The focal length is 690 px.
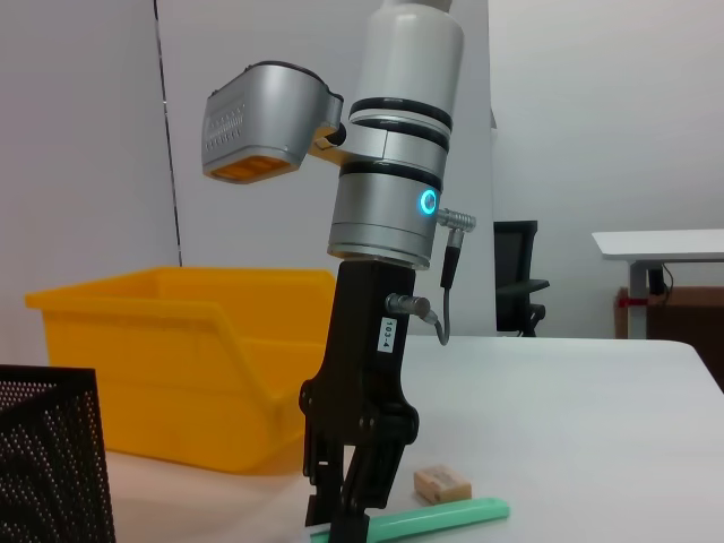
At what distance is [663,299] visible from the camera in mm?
2216

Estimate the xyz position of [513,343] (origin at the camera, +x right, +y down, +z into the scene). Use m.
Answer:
(0.174, 0.076, 0.757)

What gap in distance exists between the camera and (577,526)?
0.380 m

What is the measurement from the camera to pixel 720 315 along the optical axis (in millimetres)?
2127

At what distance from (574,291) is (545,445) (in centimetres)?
245.4

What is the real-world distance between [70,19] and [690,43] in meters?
2.470

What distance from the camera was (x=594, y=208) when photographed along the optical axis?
2741mm

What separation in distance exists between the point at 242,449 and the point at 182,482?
49 mm

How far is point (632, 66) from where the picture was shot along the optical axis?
2.612m

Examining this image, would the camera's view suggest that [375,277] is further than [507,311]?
No

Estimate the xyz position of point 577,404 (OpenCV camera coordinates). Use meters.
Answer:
(0.180, 0.105, 0.561)

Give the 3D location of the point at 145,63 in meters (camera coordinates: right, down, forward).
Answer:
(-0.249, -0.251, 0.827)

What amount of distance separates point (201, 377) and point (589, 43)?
257.3cm

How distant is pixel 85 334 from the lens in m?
0.496

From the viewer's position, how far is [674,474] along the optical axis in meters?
0.433

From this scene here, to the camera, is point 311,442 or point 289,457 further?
point 289,457

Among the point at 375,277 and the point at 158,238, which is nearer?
the point at 375,277

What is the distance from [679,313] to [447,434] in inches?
74.56

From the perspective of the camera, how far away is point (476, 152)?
788 mm

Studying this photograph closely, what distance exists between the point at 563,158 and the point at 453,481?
250.9 centimetres

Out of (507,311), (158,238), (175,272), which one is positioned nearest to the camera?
(175,272)

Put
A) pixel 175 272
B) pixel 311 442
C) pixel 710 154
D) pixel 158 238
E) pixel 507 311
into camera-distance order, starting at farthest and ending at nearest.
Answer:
pixel 710 154 > pixel 507 311 > pixel 158 238 > pixel 175 272 > pixel 311 442

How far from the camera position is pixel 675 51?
8.437 feet
